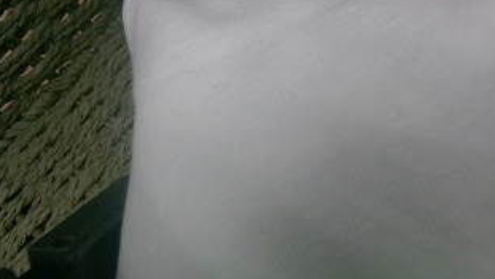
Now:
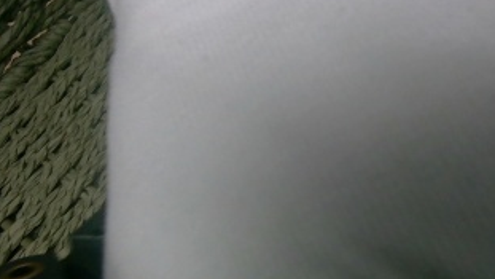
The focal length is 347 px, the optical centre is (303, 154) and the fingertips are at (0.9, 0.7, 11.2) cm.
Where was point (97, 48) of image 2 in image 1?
[117, 75]
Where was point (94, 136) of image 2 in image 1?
[115, 153]
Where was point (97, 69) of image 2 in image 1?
[118, 94]
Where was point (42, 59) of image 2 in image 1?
[67, 86]
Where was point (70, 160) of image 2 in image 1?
[94, 175]
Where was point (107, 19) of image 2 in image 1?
[126, 51]
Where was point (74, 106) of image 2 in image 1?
[96, 127]
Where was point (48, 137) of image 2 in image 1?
[74, 155]
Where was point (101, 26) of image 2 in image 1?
[120, 56]
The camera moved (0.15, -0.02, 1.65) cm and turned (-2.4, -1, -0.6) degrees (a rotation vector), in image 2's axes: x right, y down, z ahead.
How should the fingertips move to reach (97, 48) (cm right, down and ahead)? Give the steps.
In image 1: (117, 75)
Lens distortion: small
Without the rotation = (117, 75) rotated by (2.4, 1, 0.6) degrees = (124, 58)
Parallax in x = 124 - 97 = 27 px
Pixels from centre = 124 - 303 = -179 px
Depth = (focal length * move right - pixels from centre * move ahead) / parallax = (347 * 0.15 - (-179) * 1.65) / 27 = (52.05 - (-295.35)) / 27 = 347.4 / 27 = 12.9 cm
Right of the camera = (x - centre x) * depth / focal length = (97 - 303) * 12.9 / 347 = -7.7 cm
Down from the camera = (y - centre y) * depth / focal length = (48 - 154) * 12.9 / 347 = -3.9 cm
Offset = (right, down, depth) - fingertips = (-7.7, -3.9, 12.9) - (0.9, 0.7, 11.2) = (-8.6, -4.6, 1.7) cm
Is that point where the fingertips would close? no
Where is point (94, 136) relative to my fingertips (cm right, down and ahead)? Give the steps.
In image 1: (115, 153)
Lens distortion: small
Without the rotation = (115, 153) rotated by (2.4, 1, 0.6) degrees = (123, 137)
Parallax in x = 123 - 94 = 29 px
Pixels from centre = 123 - 303 = -180 px
Depth = (focal length * move right - pixels from centre * move ahead) / parallax = (347 * 0.15 - (-180) * 1.65) / 29 = (52.05 - (-297)) / 29 = 349.05 / 29 = 12.0 cm
Right of the camera = (x - centre x) * depth / focal length = (94 - 303) * 12.0 / 347 = -7.2 cm
Down from the camera = (y - centre y) * depth / focal length = (136 - 154) * 12.0 / 347 = -0.6 cm
Offset = (right, down, depth) - fingertips = (-7.2, -0.6, 12.0) - (0.9, 0.7, 11.2) = (-8.1, -1.3, 0.8) cm
Is that point where the fingertips would close? no
